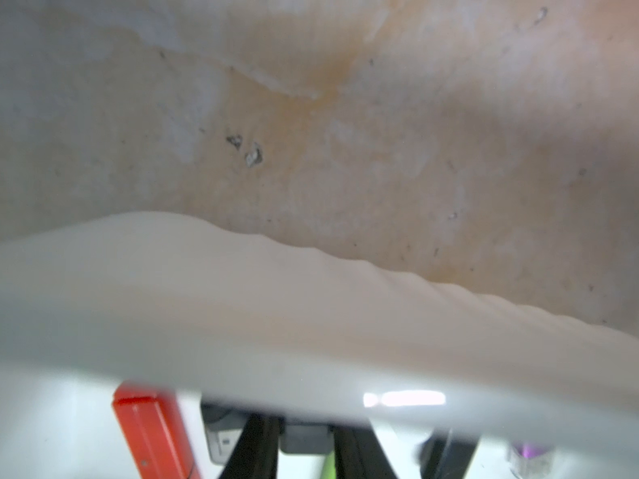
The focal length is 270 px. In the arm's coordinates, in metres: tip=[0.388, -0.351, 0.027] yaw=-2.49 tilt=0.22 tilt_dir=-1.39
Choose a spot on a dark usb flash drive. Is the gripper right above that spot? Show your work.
Dark usb flash drive: at (223, 438)
Where the gripper would land: (316, 395)
Error right in the picture ≈ -0.033 m
Error up in the picture ≈ -0.014 m
Picture right, in the arm's axes = (cos(yaw), sin(yaw)) = (cos(-2.49), sin(-2.49)) = (-0.795, -0.606)
Picture up, in the arm's axes = (-sin(yaw), cos(yaw)) = (0.606, -0.795)
Move = error right × picture right + error up × picture up = -0.033 × (-0.795, -0.606) + (-0.014) × (0.606, -0.795) = (0.018, 0.031) m
Target = tip + move = (0.388, -0.351) + (0.018, 0.031) = (0.406, -0.320) m
Length of the move = √(0.018² + 0.031²) = 0.036 m
Lined up (within 0.02 m)? 0.036 ≥ 0.02, so no
